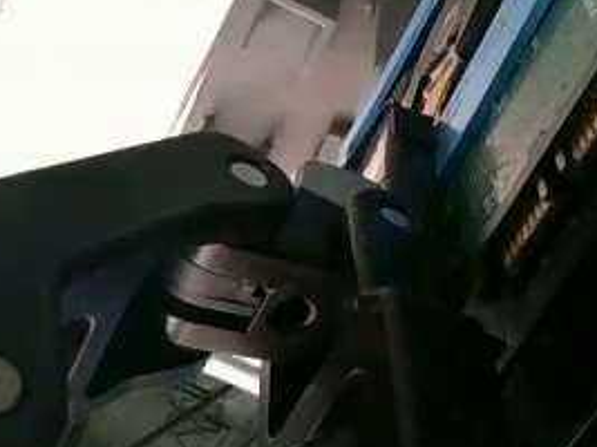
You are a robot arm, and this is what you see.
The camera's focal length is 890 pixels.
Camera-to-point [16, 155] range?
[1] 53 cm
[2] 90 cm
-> 1
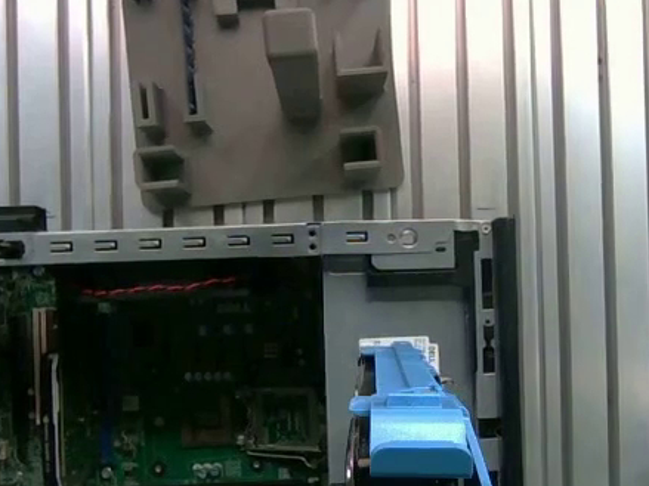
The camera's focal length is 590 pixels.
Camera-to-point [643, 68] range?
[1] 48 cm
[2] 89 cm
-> 1
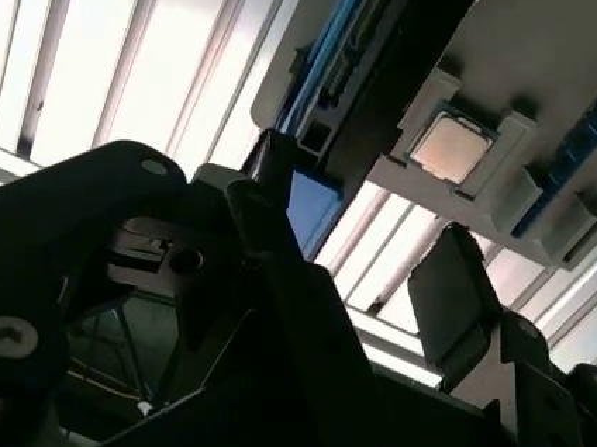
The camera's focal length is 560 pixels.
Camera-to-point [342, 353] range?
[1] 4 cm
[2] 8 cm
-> 2
